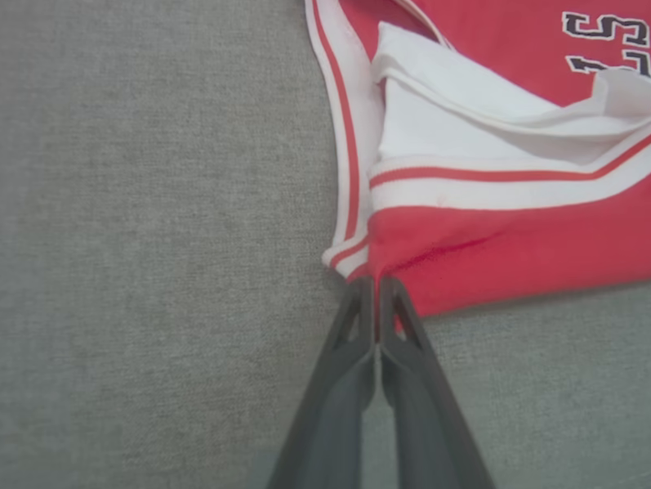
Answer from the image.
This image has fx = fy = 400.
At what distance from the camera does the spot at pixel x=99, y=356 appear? About 12.7 centimeters
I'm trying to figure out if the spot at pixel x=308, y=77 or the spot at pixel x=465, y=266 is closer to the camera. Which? The spot at pixel x=465, y=266
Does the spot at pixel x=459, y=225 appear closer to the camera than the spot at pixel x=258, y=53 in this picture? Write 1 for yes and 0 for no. 1
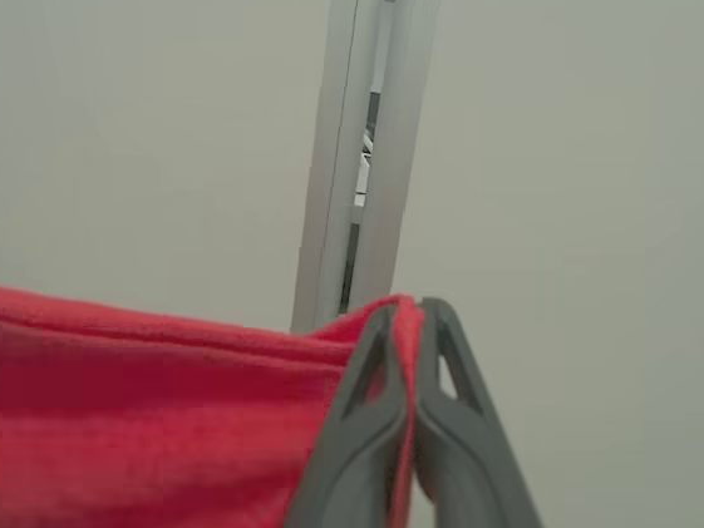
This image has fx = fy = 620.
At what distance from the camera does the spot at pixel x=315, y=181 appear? About 46.6 centimeters
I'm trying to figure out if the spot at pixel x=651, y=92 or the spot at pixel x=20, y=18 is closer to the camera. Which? The spot at pixel x=651, y=92
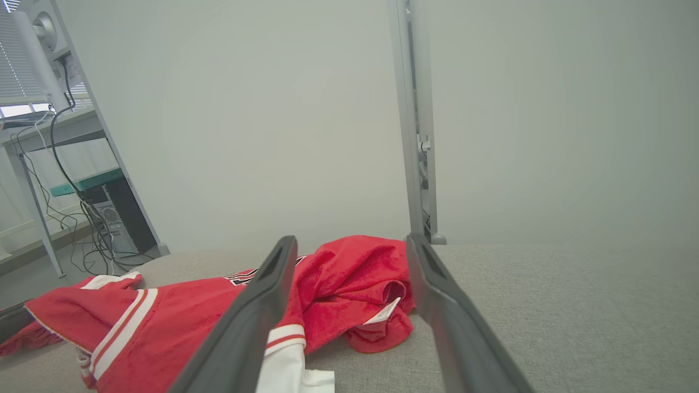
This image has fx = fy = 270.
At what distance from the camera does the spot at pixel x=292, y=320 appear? About 22.5 centimeters
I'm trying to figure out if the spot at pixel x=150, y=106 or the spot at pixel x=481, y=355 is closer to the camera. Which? The spot at pixel x=481, y=355
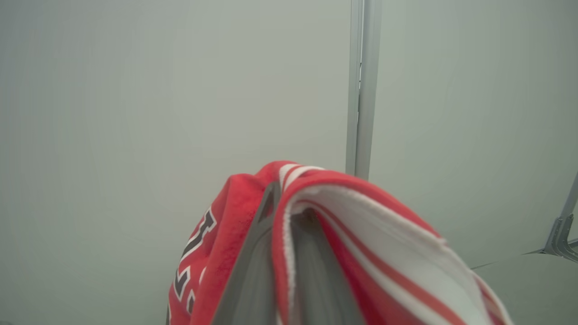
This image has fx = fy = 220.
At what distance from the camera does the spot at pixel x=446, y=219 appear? About 71.0 centimeters
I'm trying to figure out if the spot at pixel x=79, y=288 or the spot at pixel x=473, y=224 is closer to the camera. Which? The spot at pixel x=79, y=288
